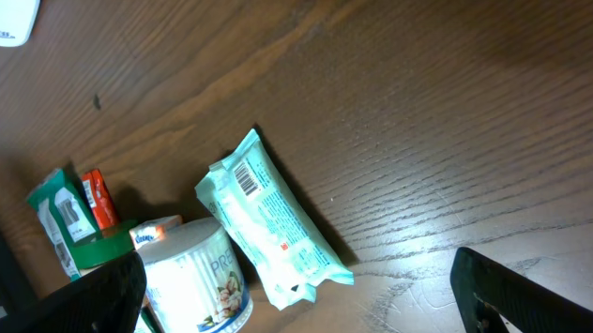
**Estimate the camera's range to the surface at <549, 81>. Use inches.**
6.0

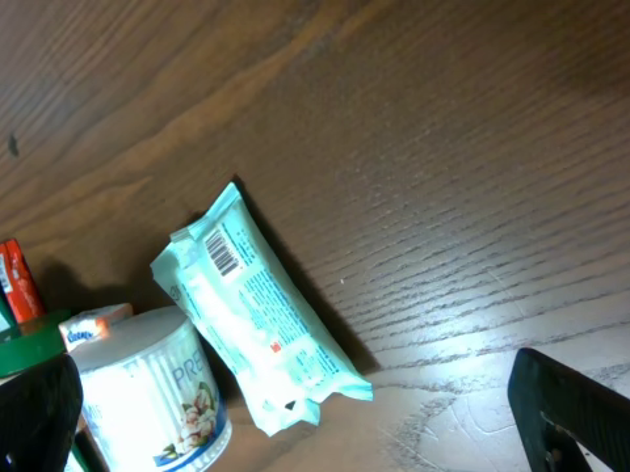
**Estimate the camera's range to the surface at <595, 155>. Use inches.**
6.6

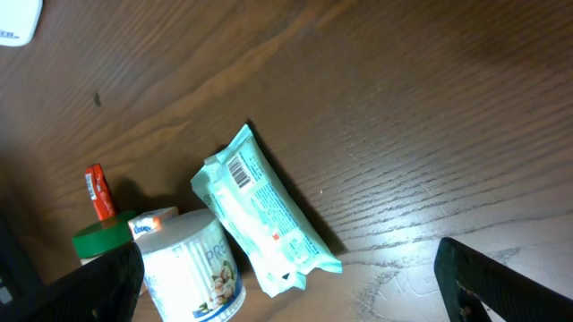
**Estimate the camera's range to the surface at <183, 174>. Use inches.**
11.3

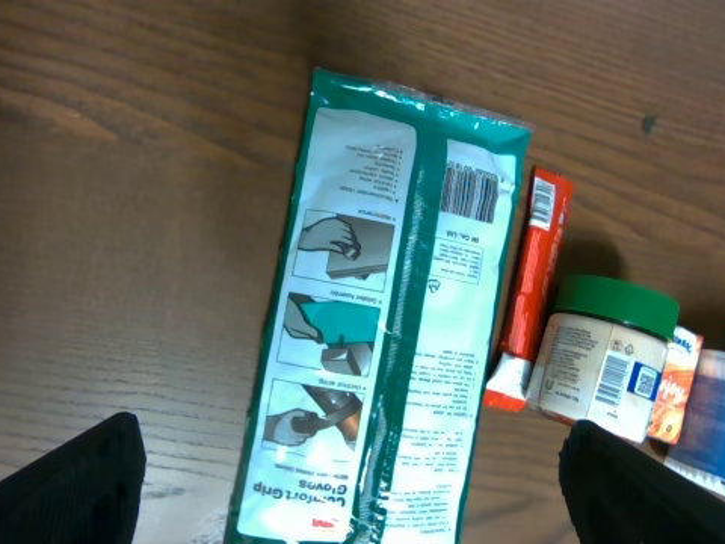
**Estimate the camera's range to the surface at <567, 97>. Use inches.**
13.1

